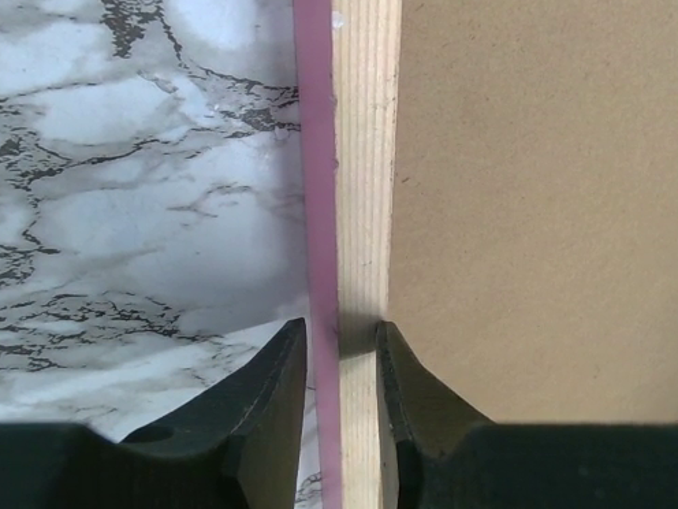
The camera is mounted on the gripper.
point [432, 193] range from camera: 0.151 metres
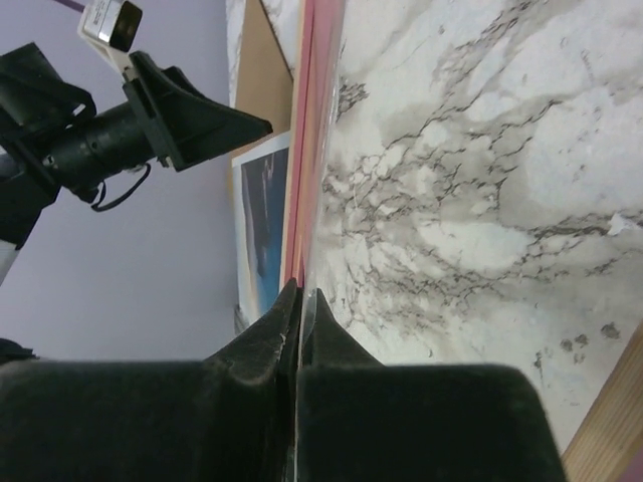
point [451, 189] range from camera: 0.206 metres
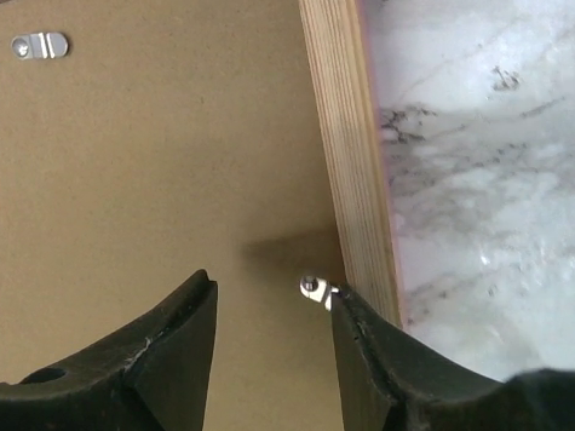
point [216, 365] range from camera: 0.192 metres
